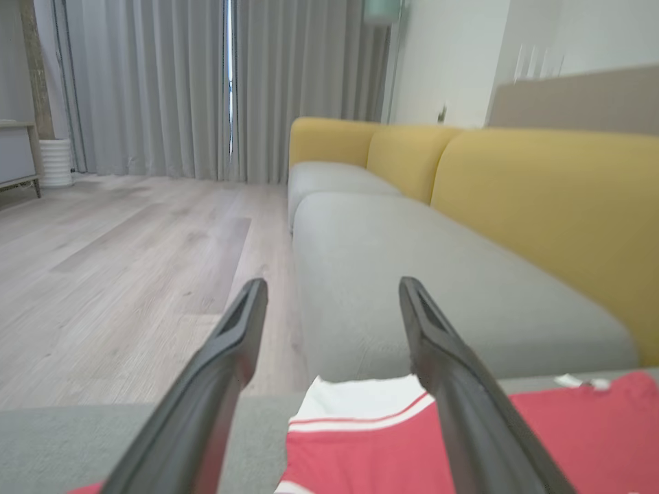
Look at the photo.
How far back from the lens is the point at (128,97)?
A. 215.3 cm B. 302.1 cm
B. 302.1 cm
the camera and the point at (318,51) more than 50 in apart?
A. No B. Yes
B. Yes
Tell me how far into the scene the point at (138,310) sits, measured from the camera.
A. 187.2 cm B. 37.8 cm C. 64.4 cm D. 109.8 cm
D. 109.8 cm
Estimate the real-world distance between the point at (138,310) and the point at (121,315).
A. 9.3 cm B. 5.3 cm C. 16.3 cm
B. 5.3 cm
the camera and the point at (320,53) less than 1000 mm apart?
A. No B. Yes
A. No
